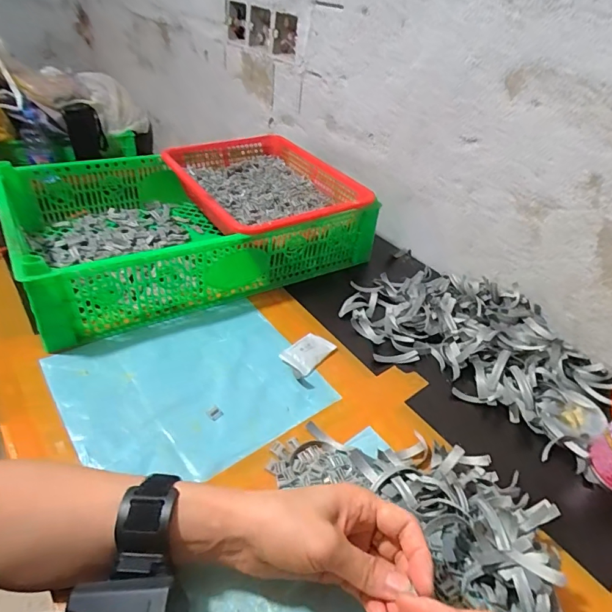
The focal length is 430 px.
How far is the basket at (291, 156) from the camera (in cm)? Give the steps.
Edges: (161, 153), (374, 200)
Actual span ≈ 34.7 cm
Span in pixels = √((374 − 161)² + (200 − 153)²) = 218 px
Depth = focal length × actual span / span in pixels = 430 × 34.7 / 218 = 68.4 cm
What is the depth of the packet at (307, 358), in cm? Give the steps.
Edges: (297, 377), (333, 343)
Actual span ≈ 5.9 cm
Span in pixels = √((333 − 297)² + (377 − 343)²) = 50 px
Depth = focal length × actual span / span in pixels = 430 × 5.9 / 50 = 50.7 cm
